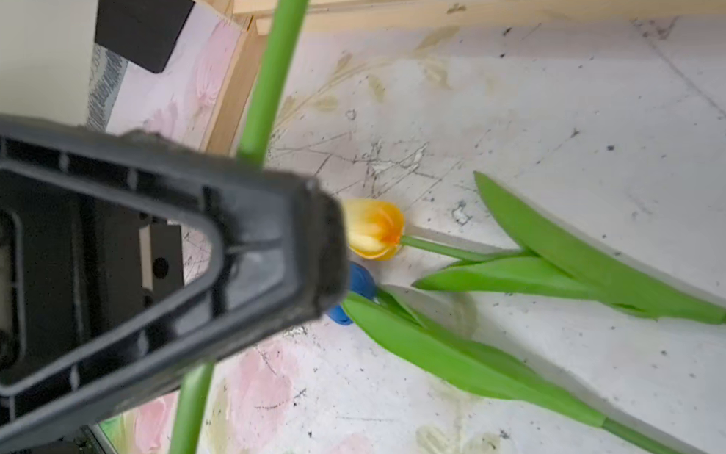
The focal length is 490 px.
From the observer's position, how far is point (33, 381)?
7.6cm

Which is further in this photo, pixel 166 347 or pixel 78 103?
pixel 78 103

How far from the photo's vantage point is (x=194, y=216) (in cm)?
7.1

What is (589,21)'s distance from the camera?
0.28 m

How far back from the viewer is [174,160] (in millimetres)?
73

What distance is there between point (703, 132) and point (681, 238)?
0.04 metres

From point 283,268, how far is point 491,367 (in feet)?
0.64

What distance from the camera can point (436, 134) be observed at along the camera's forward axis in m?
0.32

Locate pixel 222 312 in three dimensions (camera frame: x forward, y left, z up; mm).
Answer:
(71, 21, -12)

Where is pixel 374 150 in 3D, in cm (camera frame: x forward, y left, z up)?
(33.9, -0.4, 4.7)

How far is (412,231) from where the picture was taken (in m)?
0.31

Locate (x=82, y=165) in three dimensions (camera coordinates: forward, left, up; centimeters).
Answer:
(8.0, 5.0, 1.0)

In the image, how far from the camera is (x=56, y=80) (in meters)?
0.12

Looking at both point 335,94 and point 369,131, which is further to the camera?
point 335,94

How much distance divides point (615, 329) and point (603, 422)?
0.120ft

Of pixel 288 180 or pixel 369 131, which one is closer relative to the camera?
pixel 288 180

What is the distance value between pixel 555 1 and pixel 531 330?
0.480 ft

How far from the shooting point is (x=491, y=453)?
25.4cm

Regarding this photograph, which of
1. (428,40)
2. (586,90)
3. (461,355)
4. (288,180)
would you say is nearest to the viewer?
(288,180)

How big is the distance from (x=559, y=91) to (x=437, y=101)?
0.07 metres

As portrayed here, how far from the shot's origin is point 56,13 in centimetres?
11.5

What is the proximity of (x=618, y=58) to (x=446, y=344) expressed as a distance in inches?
5.90

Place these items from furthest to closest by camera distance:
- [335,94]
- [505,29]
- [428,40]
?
[335,94] > [428,40] > [505,29]
